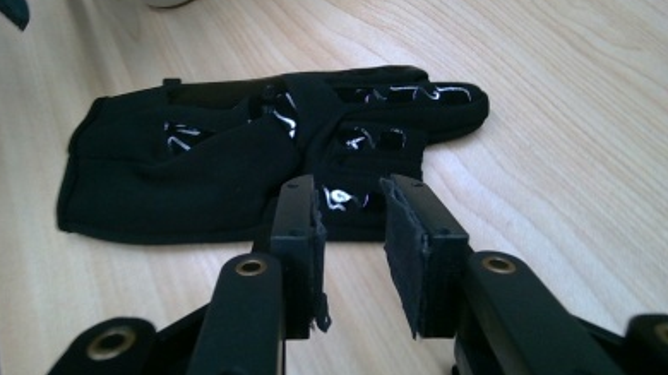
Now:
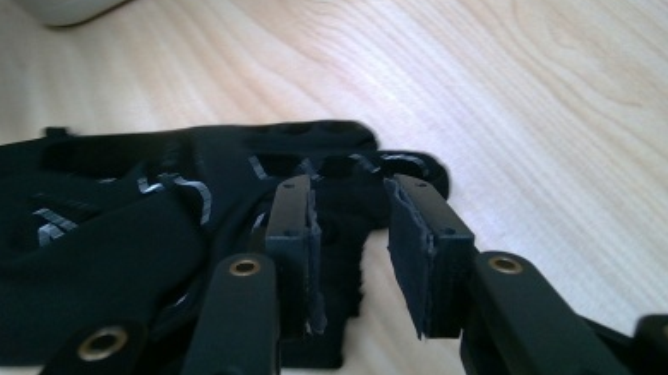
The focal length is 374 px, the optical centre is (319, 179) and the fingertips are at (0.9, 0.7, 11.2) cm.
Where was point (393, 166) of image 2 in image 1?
[444, 93]
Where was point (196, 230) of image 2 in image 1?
[292, 143]
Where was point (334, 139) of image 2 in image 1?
[397, 77]
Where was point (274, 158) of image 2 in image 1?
[351, 90]
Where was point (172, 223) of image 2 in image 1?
[273, 139]
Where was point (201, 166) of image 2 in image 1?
[293, 98]
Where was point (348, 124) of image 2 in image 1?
[406, 68]
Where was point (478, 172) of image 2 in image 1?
[509, 101]
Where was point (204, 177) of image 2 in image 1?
[297, 106]
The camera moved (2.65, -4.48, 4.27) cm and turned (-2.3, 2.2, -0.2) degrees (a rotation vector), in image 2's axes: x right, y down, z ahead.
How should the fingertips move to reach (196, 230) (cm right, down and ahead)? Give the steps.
Same point in image 1: (292, 143)
Lens distortion: small
Corrected for the turn = (292, 143) rotated by (2.3, -2.2, 0.2) degrees = (278, 128)
Shift in y = 128 - 230 = -102 px
Pixels from centre = 128 - 179 = -51 px
Depth = (focal length * move down - pixels from centre * move ahead) / shift = (374 * (-4.48) - (-51) * 4.27) / (-102) = (-1675.52 - (-217.77)) / (-102) = -1457.75 / (-102) = 14.3 cm
Right of the camera = (x - centre x) * depth / focal length = (196 - 319) * 14.3 / 374 = -4.7 cm
Down from the camera = (y - centre y) * depth / focal length = (230 - 179) * 14.3 / 374 = 2.0 cm
From the fingertips = (right, down, depth) - fingertips = (-4.7, 2.0, 14.3) - (0.9, 0.7, 11.2) = (-5.6, 1.3, 3.1) cm
Would the fingertips close on that exact spot? no
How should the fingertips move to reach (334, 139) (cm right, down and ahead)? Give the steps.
Same point in image 1: (397, 77)
Lens distortion: small
Corrected for the turn = (397, 77) rotated by (2.3, -2.2, 0.2) degrees = (383, 62)
Shift in y = 62 - 139 = -77 px
Pixels from centre = 62 - 179 = -117 px
Depth = (focal length * move down - pixels from centre * move ahead) / shift = (374 * (-4.48) - (-117) * 4.27) / (-77) = (-1675.52 - (-499.59)) / (-77) = -1175.93 / (-77) = 15.3 cm
Right of the camera = (x - centre x) * depth / focal length = (334 - 319) * 15.3 / 374 = 0.6 cm
Down from the camera = (y - centre y) * depth / focal length = (139 - 179) * 15.3 / 374 = -1.6 cm
From the fingertips = (right, down, depth) - fingertips = (0.6, -1.6, 15.3) - (0.9, 0.7, 11.2) = (-0.3, -2.3, 4.1) cm
Would the fingertips close on that exact spot? no
